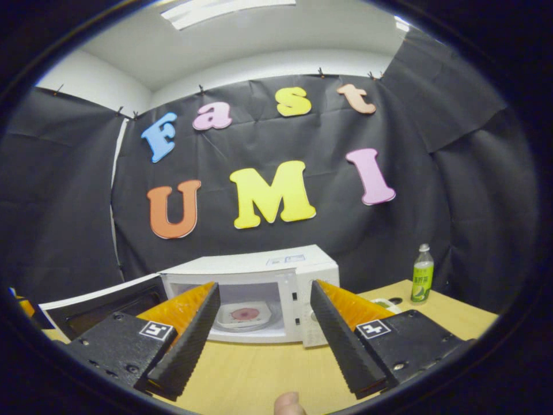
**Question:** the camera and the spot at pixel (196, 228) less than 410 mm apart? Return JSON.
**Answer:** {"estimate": false}

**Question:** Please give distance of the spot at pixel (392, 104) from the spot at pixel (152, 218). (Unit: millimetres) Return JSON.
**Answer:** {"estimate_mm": 1488}

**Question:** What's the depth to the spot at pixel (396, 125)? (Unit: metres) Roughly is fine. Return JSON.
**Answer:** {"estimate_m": 0.74}

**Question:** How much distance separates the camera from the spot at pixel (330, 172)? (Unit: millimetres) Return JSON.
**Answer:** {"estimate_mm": 763}

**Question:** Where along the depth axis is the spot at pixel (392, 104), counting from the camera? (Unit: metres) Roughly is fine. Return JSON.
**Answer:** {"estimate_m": 0.76}

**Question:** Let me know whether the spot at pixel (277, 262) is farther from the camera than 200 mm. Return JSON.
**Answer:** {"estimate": true}

